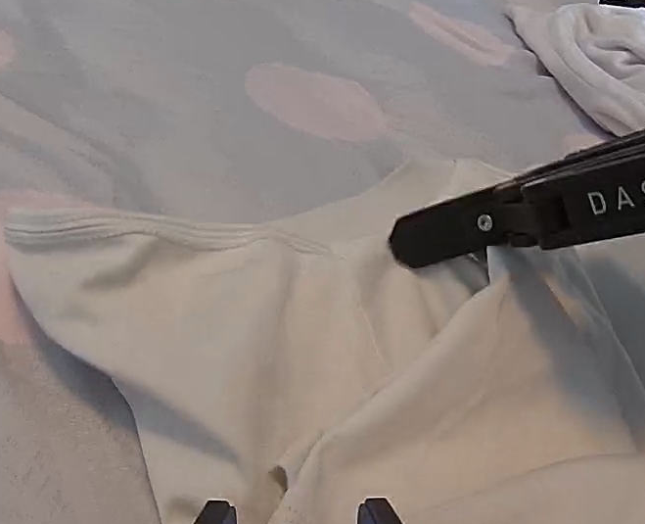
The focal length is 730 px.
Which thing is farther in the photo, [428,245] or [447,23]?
[447,23]

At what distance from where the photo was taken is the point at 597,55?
47.1 cm

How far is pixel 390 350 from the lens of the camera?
8.66 inches

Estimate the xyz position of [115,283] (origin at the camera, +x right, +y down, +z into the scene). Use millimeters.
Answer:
(-59, 6, 203)

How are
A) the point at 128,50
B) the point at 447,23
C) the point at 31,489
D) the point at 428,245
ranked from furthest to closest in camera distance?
the point at 447,23 → the point at 128,50 → the point at 428,245 → the point at 31,489

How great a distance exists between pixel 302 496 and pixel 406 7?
39.6cm

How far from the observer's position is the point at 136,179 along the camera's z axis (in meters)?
0.278

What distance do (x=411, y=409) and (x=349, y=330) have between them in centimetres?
3.2

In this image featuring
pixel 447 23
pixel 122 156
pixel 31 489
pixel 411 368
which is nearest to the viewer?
pixel 31 489

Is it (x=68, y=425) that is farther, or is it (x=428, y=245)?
(x=428, y=245)

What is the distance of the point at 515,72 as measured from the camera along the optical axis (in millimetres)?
465

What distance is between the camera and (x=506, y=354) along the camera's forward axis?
0.219 meters

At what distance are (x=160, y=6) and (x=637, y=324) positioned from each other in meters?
0.299

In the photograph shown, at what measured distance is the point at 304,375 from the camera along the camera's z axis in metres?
0.205

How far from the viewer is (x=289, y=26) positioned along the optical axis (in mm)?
413

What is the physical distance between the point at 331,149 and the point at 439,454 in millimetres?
173

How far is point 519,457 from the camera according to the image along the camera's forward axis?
0.671 ft

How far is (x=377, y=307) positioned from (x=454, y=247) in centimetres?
3.1

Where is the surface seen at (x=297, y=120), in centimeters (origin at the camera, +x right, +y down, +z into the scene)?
(-1.2, -6.7, 34.1)

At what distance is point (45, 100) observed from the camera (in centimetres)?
29.6

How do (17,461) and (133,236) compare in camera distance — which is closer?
(17,461)

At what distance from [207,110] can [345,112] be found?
71 mm

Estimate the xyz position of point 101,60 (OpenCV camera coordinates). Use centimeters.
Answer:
(-10.5, -9.9, 33.2)
